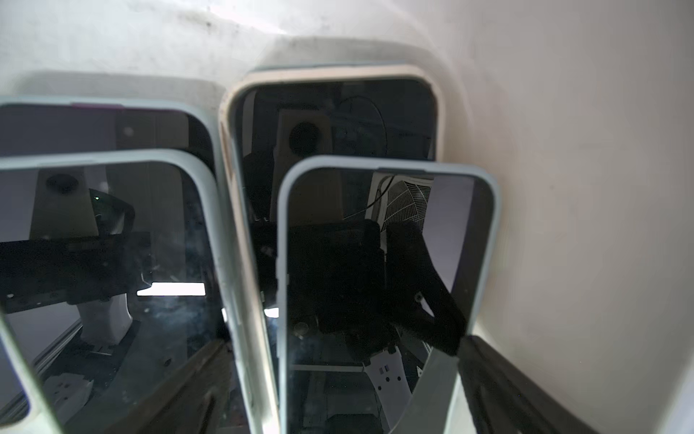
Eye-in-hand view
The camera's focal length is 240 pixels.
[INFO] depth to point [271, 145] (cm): 8.5
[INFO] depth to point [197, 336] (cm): 9.7
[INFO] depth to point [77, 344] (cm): 9.2
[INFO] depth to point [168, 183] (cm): 8.2
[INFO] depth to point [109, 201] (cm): 8.1
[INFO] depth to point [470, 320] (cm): 9.6
